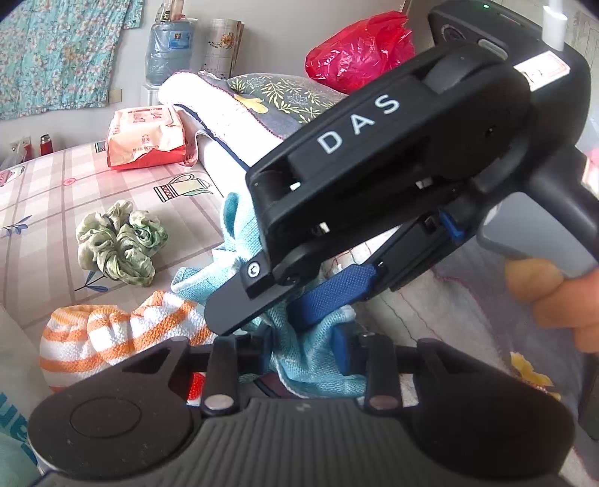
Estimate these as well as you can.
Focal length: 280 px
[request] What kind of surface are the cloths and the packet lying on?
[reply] They are lying on a bed with a patterned cover.
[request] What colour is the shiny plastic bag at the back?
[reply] Pinkish red
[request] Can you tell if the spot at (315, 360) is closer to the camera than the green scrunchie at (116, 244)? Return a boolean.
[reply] true
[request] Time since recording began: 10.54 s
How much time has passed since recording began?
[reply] 10.54 seconds have passed since recording began.
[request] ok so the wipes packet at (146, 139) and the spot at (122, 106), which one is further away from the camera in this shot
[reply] spot at (122, 106)
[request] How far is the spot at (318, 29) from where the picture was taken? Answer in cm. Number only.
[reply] 161.4
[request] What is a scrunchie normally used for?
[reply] Tying up hair
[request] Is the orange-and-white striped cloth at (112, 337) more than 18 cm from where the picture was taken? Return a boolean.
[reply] false
